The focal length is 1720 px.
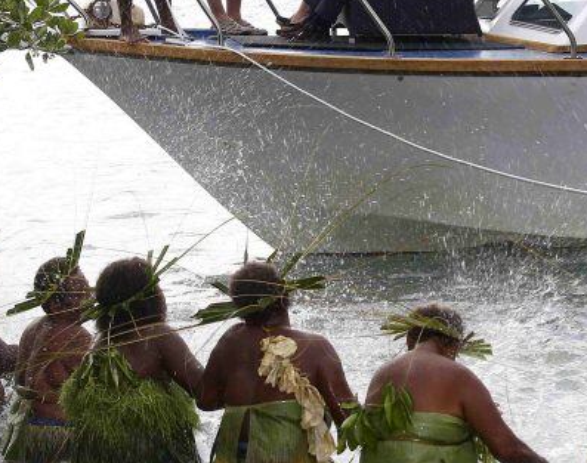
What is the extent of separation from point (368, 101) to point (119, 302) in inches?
158

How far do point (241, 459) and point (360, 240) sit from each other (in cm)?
541

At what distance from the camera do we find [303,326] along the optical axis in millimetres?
11278

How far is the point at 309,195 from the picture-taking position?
12083 millimetres

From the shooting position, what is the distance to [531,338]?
10929 mm

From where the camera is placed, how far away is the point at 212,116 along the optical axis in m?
11.7

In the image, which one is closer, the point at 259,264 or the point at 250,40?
the point at 259,264

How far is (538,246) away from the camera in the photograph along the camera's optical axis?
474 inches

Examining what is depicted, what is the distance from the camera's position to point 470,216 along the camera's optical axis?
38.8 ft

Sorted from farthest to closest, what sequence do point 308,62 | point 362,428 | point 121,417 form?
point 308,62 > point 121,417 > point 362,428

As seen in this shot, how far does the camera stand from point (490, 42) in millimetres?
11957

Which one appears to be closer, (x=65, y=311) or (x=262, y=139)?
(x=65, y=311)

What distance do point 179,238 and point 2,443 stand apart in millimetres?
8629

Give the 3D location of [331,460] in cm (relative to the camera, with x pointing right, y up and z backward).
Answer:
(16, -95, -716)

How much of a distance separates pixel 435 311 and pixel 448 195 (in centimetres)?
541

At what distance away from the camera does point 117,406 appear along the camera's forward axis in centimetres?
746

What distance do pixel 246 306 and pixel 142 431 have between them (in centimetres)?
88

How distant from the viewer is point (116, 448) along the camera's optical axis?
7564 mm

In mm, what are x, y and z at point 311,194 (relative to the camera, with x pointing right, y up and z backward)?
(125, 260, -12067)

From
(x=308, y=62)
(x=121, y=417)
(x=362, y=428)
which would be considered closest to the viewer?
(x=362, y=428)

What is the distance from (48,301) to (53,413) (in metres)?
0.54

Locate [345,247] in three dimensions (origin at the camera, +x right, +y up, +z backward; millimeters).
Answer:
(380, -119, -12622)

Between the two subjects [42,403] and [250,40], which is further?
[250,40]
